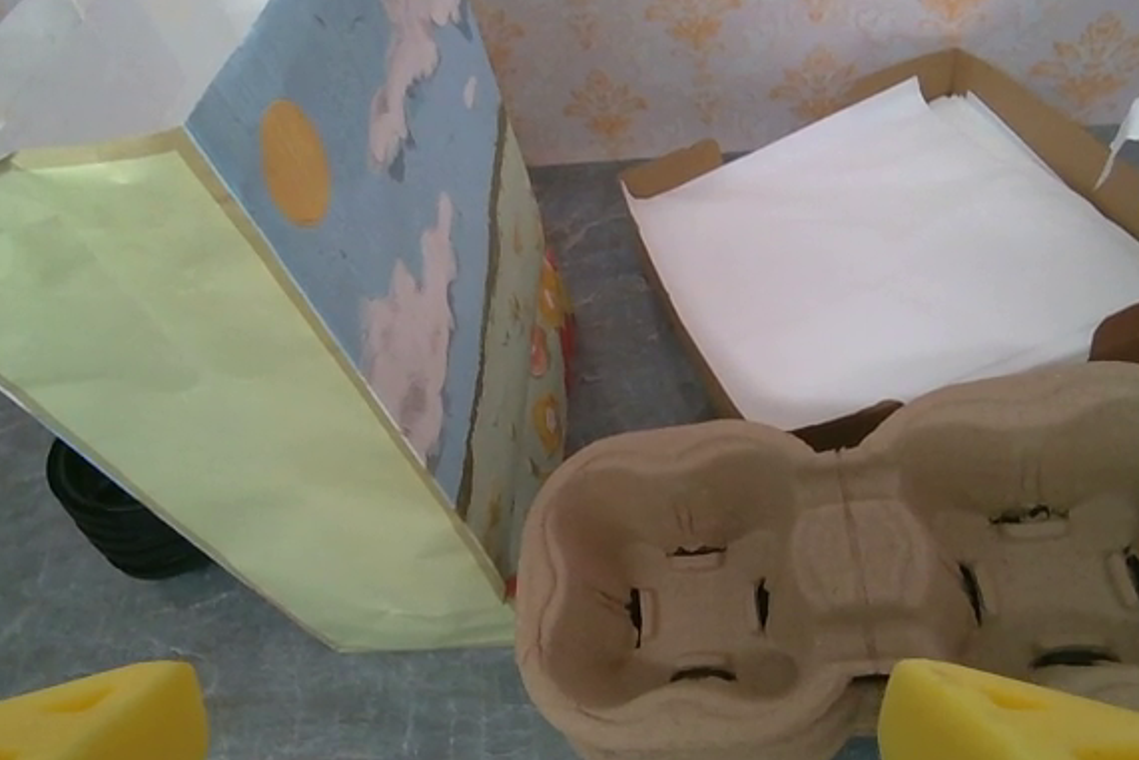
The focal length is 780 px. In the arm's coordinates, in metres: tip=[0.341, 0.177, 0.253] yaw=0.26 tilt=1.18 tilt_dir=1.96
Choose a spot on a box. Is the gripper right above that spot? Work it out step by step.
Box: at (1132, 334)
Spot straight below the gripper: below the picture
Offset right in the picture ≈ 0.189 m
Offset up in the picture ≈ 0.189 m
Picture right, in the arm's axes = (cos(yaw), sin(yaw)) = (cos(0.26), sin(0.26)) = (0.966, 0.257)
Picture up, in the arm's axes = (-sin(yaw), cos(yaw)) = (-0.257, 0.966)
Move = offset right × picture right + offset up × picture up = 0.189 × (0.966, 0.257) + 0.189 × (-0.257, 0.966) = (0.134, 0.231) m
New position = tip + move = (0.341, 0.177) + (0.134, 0.231) = (0.475, 0.408) m
Distance to move = √(0.134² + 0.231²) = 0.267 m
Lined up (within 0.02 m)? 0.267 ≥ 0.02, so no
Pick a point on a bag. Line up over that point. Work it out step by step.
Bag: at (214, 214)
Spot straight below the gripper: below the picture
Offset right in the picture ≈ -0.071 m
Offset up in the picture ≈ 0.108 m
Picture right, in the arm's axes = (cos(yaw), sin(yaw)) = (cos(0.26), sin(0.26)) = (0.966, 0.257)
Picture up, in the arm's axes = (-sin(yaw), cos(yaw)) = (-0.257, 0.966)
Move = offset right × picture right + offset up × picture up = -0.071 × (0.966, 0.257) + 0.108 × (-0.257, 0.966) = (-0.096, 0.086) m
New position = tip + move = (0.341, 0.177) + (-0.096, 0.086) = (0.245, 0.263) m
Distance to move = √((-0.096)² + 0.086²) = 0.129 m
Lined up to begin with (within 0.02 m)? 0.129 ≥ 0.02, so no
